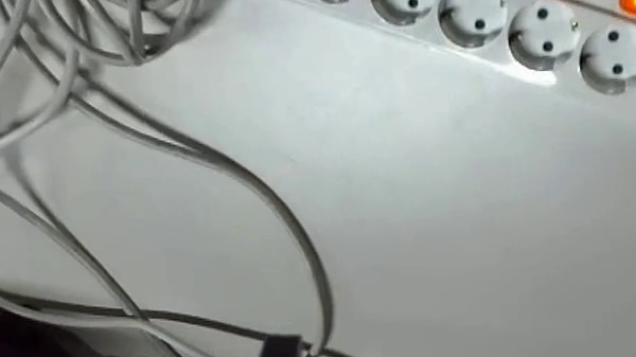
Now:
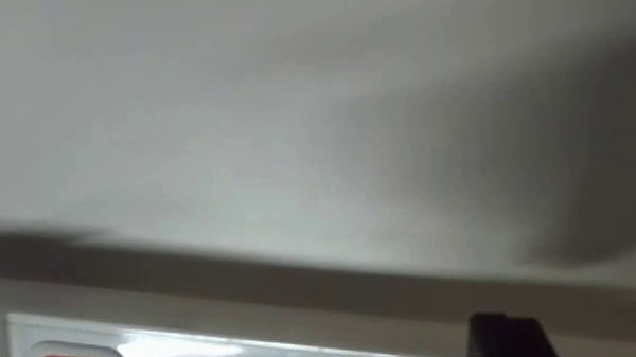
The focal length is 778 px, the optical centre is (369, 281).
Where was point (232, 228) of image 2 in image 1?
out of view
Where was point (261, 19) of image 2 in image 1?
out of view
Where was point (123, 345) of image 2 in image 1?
out of view
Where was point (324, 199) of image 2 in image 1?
out of view
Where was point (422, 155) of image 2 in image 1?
out of view
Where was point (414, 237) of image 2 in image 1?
out of view
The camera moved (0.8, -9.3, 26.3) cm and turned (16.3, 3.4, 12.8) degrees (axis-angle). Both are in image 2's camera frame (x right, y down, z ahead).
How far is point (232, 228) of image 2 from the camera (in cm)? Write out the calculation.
Match in image 1: out of view, so can't triangulate
Estimated depth ≈ 22.7 cm
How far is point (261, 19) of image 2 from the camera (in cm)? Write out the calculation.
Match in image 1: out of view, so can't triangulate
Estimated depth ≈ 21.1 cm
